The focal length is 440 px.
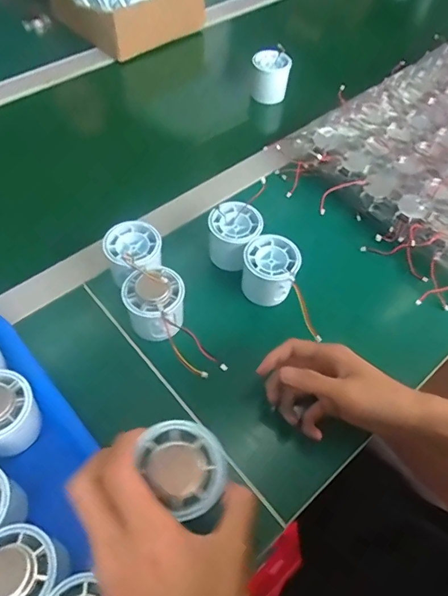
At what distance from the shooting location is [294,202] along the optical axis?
0.561 m

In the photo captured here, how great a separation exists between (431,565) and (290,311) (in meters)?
0.286

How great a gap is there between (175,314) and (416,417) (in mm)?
218

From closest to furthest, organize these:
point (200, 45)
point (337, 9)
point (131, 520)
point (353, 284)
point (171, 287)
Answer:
point (131, 520), point (171, 287), point (353, 284), point (200, 45), point (337, 9)

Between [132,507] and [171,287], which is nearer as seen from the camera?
[132,507]

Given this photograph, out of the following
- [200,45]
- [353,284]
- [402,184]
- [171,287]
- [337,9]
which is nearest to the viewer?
[171,287]

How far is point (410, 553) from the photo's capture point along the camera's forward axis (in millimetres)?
443

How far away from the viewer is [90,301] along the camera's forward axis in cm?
44.8

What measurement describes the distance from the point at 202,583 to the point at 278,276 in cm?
26.8

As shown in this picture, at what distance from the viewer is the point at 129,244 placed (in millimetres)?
437

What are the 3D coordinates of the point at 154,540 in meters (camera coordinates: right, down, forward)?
(-0.034, 0.119, 0.216)

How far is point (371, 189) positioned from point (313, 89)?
79.8 cm

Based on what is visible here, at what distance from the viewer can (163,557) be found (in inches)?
8.34

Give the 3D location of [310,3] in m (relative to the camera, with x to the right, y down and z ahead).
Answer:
(0.200, -0.679, 1.013)

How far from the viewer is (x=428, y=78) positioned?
617mm

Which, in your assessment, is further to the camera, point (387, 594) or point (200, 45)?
point (200, 45)

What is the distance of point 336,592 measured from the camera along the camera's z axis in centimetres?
45.2

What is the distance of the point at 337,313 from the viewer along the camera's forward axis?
1.966 ft

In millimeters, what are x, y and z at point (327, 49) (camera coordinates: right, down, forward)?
(249, -598, 1056)

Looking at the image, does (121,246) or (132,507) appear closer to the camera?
(132,507)

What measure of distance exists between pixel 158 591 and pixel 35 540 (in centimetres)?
12.5

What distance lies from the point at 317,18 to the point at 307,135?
26.84 inches

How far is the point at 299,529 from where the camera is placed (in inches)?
19.08
